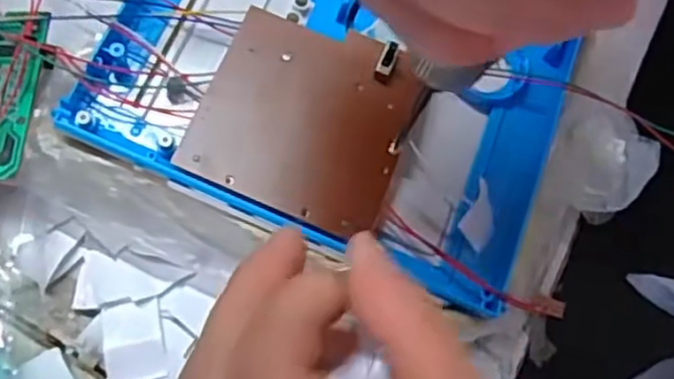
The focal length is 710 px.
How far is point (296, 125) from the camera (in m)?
0.25
